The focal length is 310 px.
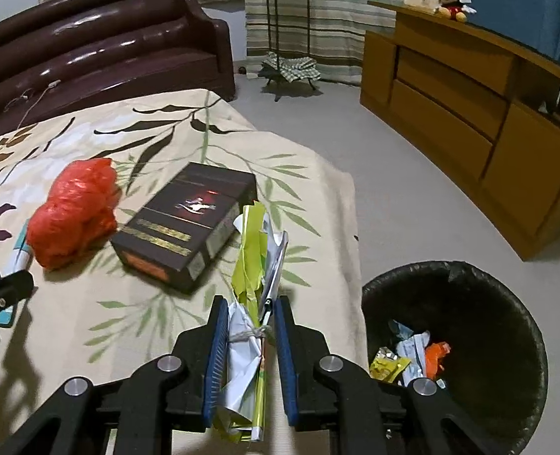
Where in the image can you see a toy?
(453, 2)

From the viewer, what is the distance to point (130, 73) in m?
1.412

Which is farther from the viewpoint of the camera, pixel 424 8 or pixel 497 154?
pixel 424 8

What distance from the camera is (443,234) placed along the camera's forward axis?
101.5 cm

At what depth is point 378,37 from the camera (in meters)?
1.362

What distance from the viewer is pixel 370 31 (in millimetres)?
1444

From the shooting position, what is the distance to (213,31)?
4.918 feet

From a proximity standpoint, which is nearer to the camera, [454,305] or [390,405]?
[390,405]

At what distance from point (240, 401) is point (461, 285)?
30.8 centimetres

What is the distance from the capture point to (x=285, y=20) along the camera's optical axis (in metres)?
1.712

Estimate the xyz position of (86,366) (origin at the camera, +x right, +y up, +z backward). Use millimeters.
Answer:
(-99, -73, -124)

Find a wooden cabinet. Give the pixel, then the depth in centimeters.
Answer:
[474, 123], 99.9 centimeters

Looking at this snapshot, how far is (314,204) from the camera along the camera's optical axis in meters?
0.212

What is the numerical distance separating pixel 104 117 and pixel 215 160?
0.834 ft

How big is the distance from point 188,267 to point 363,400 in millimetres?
111

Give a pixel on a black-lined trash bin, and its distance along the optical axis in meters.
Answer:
(474, 307), 0.302 meters

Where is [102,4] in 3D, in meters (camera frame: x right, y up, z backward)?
(-1.162, 1.545, -1.406)

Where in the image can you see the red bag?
(78, 213)

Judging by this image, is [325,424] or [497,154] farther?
[497,154]

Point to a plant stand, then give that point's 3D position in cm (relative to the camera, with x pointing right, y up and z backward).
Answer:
(273, 10), at (-1.1, 146.0, -168.6)

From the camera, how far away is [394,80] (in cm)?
139.8

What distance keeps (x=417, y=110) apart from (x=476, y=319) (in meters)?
1.297
